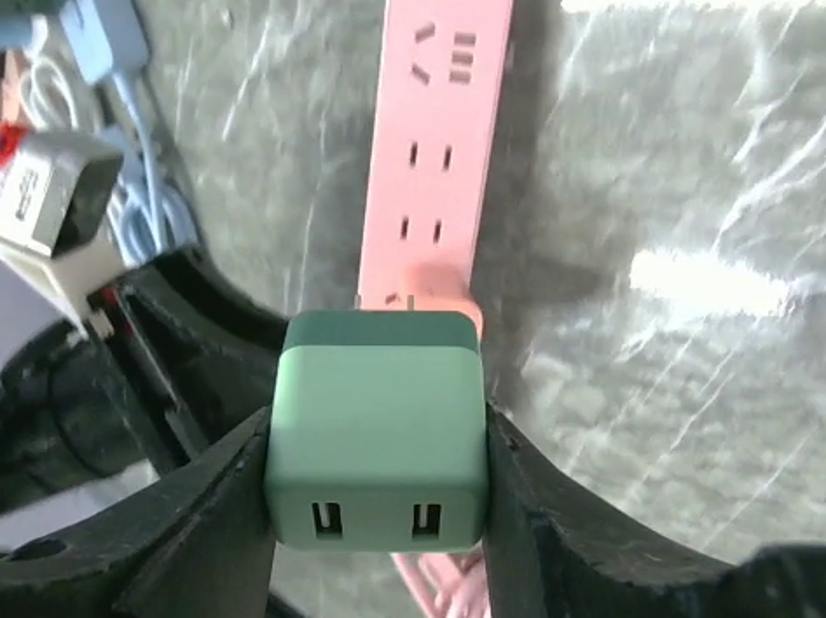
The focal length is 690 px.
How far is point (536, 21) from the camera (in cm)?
25.3
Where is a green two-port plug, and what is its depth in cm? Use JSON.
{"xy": [376, 449], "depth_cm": 12.1}
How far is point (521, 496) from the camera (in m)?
0.095
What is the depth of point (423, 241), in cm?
26.3
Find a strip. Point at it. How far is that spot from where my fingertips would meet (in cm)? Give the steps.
Where the fingertips would meet: at (379, 425), depth ≈ 14.9 cm
Strip: at (437, 135), depth ≈ 24.3 cm
Forward = object depth - fingertip depth = 24.3 - 14.9 = 9.4 cm
Right of the fingertips ≈ 1.7 cm
Down from the fingertips ≈ -9.1 cm
Straight-line distance = √(forward² + right² + down²) = √(9.4² + 1.7² + (-9.1)²) = 13.2 cm
